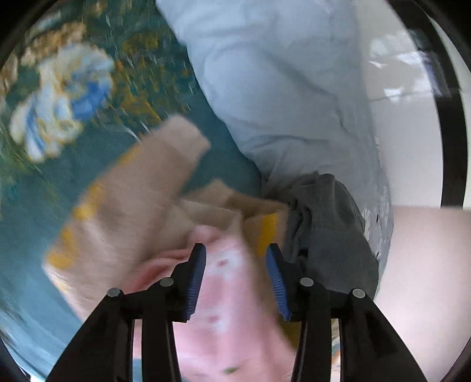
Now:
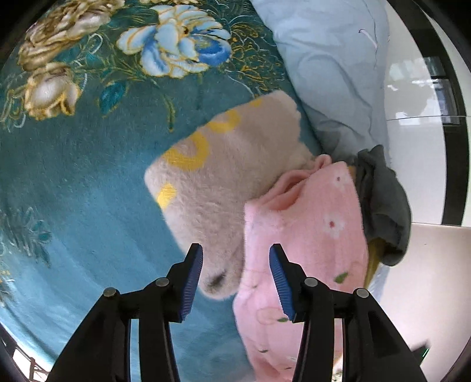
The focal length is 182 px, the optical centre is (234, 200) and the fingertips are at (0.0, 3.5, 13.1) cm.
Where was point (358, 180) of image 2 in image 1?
[288, 234]
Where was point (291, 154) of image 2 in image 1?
[163, 226]
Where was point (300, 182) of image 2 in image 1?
[163, 273]
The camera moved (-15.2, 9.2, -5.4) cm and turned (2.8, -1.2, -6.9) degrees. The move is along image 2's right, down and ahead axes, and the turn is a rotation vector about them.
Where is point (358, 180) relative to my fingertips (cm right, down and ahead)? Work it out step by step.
Match in image 1: (288, 234)
Lens distortion: too large to triangulate
Depth: about 26.1 cm
Right of the camera: about 21.4 cm
Down from the camera: about -3.5 cm
From the fingertips = (right, down, depth) - fingertips = (21.4, -3.5, 26.1) - (0.0, 3.5, 13.1) = (21.4, -7.0, 13.0) cm
If I closed now, would that point be between the fingertips? no
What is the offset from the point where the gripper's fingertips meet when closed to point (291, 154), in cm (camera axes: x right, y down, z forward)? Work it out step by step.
Match in image 1: (163, 226)
Lens distortion: small
Without the rotation = (163, 226) rotated by (-2.8, 1.2, 6.9) degrees = (164, 226)
Disparity in x = 164 - 291 = -127 px
Pixels from centre = 164 - 234 = -70 px
Depth = (focal length * move right - pixels from centre * move ahead) / disparity = (182 * (-15.2) - (-70) * (-5.4)) / (-127) = (-2766.4 - 378) / (-127) = -3144.4 / (-127) = 24.8 cm
Right of the camera: about 8.2 cm
Down from the camera: about -6.7 cm
From the fingertips = (right, down, depth) - fingertips = (8.2, -6.7, 24.8) - (0.0, 3.5, 13.1) = (8.2, -10.2, 11.7) cm
If I closed now, would that point be between the fingertips? no
